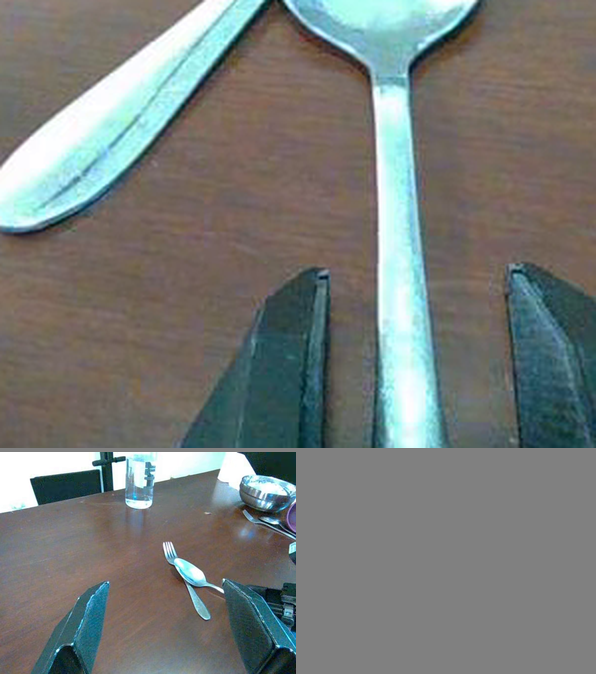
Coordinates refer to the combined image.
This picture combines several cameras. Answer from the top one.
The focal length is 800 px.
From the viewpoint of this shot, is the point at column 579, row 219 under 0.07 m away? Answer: No.
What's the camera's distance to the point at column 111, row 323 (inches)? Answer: 4 in.
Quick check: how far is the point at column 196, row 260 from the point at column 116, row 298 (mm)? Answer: 13 mm.
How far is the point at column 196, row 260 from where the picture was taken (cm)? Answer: 12 cm.
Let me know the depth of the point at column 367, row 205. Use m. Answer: 0.12 m.
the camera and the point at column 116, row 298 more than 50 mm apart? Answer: Yes.
